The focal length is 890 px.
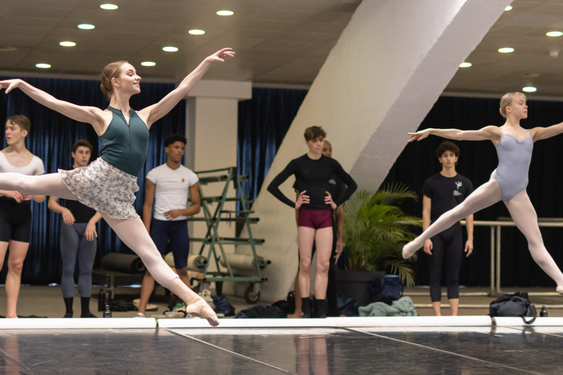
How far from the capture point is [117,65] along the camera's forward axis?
4241mm

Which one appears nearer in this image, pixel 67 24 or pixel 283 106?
pixel 67 24

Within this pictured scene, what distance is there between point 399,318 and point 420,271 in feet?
28.7

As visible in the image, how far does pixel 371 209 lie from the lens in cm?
847

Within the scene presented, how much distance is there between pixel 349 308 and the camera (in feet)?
26.2

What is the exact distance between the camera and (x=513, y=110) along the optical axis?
5.34 m

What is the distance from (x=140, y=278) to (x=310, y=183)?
414cm

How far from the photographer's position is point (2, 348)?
166 inches

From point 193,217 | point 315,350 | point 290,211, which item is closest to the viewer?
point 315,350

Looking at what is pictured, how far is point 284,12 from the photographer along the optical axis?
9.05 metres

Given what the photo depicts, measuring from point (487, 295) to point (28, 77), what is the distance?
7.34 meters

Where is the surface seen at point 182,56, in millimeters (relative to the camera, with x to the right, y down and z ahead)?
(-1273, -1690, 11521)

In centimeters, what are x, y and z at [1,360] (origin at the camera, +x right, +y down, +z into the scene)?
(-122, 75, 386)

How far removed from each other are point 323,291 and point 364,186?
78.5 inches

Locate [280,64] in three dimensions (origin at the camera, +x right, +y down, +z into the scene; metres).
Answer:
(-0.01, -1.66, 12.03)

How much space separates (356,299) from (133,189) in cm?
458

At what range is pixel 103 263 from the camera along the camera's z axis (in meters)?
11.8

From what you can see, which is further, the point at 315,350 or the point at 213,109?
the point at 213,109

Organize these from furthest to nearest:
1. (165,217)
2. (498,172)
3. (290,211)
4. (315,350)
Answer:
(290,211)
(165,217)
(498,172)
(315,350)

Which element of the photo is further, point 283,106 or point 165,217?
point 283,106

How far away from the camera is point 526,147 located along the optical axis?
17.4 ft

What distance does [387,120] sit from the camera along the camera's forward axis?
804 cm

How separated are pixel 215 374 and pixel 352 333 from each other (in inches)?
65.7
